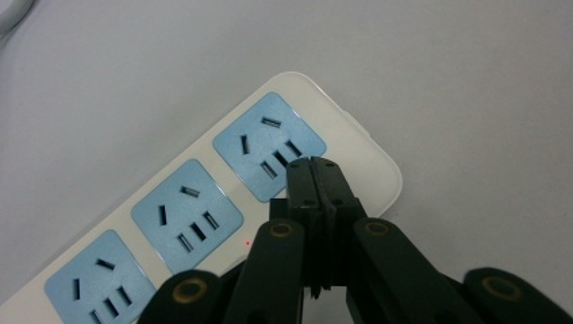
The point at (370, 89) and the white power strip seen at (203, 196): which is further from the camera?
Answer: The point at (370, 89) lies farther out.
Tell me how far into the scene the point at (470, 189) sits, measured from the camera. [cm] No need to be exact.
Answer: Close to 14 centimetres.
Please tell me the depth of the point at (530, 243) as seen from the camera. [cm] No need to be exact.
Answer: Approximately 13 centimetres.
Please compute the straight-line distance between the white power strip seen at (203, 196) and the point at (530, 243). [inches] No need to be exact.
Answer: My estimate is 6 inches.
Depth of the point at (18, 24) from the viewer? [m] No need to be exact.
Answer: Roughly 0.18 metres.
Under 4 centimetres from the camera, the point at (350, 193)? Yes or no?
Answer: no
